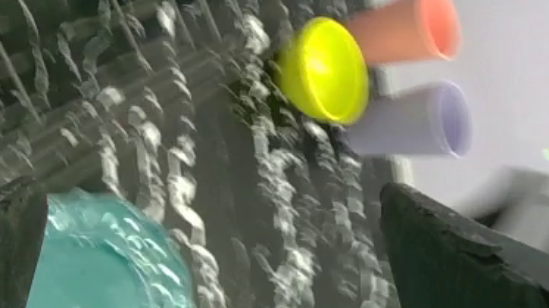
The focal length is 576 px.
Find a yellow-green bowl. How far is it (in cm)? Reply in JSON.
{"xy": [324, 68], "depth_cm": 65.1}
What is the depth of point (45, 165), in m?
0.428
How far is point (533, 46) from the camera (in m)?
0.754
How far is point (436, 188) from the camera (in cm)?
85.7
